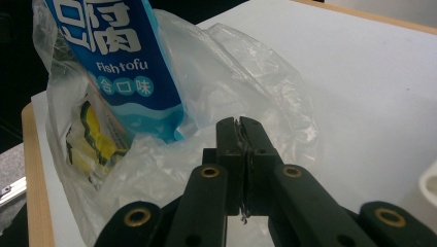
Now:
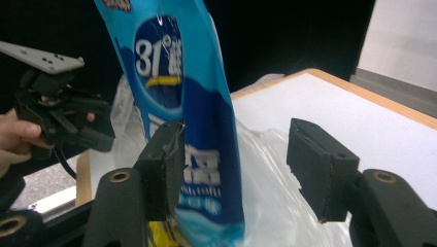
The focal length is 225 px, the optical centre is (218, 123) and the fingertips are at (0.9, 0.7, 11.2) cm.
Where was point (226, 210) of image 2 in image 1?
[159, 87]
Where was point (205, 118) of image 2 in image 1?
out of view
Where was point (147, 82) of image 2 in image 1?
out of view
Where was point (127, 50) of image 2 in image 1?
out of view
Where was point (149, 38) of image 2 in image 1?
out of view
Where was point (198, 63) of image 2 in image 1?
out of view
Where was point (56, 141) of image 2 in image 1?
out of view
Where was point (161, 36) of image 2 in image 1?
out of view
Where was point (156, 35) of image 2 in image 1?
out of view
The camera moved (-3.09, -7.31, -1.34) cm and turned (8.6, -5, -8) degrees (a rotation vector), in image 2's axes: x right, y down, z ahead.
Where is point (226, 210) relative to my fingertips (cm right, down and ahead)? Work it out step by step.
Same point in image 1: (159, 87)
Lens distortion: small
With the camera's turn undone = (159, 87) rotated by (-8.6, 5, 8) degrees = (183, 115)
Parallax in y = 115 - 210 = -95 px
Pixels from centre = 115 - 123 = -8 px
Depth = (focal length * move down - pixels from centre * move ahead) / parallax = (225 * (-7.31) - (-8) * (-1.34)) / (-95) = (-1644.75 - 10.72) / (-95) = -1655.47 / (-95) = 17.4 cm
Right of the camera = (x - centre x) * depth / focal length = (226 - 218) * 17.4 / 225 = 0.6 cm
Down from the camera = (y - centre y) * depth / focal length = (210 - 123) * 17.4 / 225 = 6.7 cm
From the fingertips = (right, down, depth) - fingertips = (0.6, 6.7, 17.4) - (0.9, 0.7, 11.2) = (-0.3, 6.0, 6.2) cm
Between the fingers? no
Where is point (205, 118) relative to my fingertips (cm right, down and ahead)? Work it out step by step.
Same point in image 1: out of view, so can't triangulate
Depth by eye: about 14.1 cm
Right of the camera = (x - centre x) * depth / focal length = (205 - 218) * 14.1 / 225 = -0.8 cm
Down from the camera = (y - centre y) * depth / focal length = (118 - 123) * 14.1 / 225 = -0.3 cm
From the fingertips = (right, down, depth) - fingertips = (-0.8, -0.3, 14.1) - (0.9, 0.7, 11.2) = (-1.7, -1.0, 2.9) cm
Between the fingers? no
